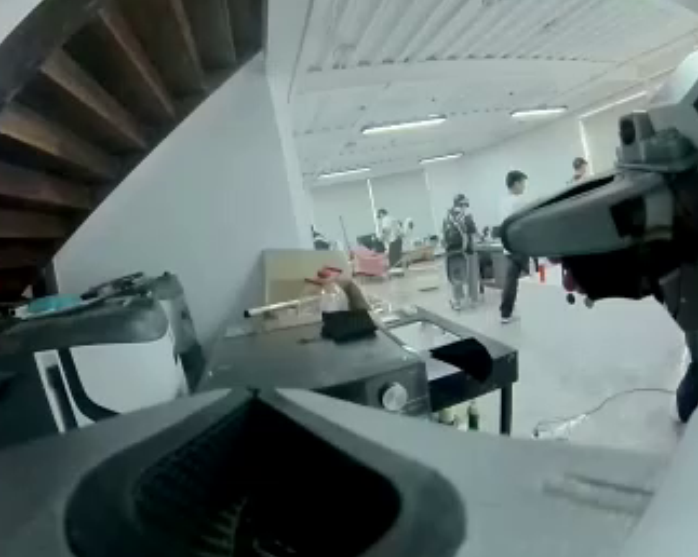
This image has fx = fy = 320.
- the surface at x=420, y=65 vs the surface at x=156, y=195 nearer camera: surface at x=156, y=195
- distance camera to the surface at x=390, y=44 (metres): 2.3
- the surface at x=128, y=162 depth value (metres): 1.6
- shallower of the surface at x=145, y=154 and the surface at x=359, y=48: surface at x=145, y=154
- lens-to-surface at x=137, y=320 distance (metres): 0.8
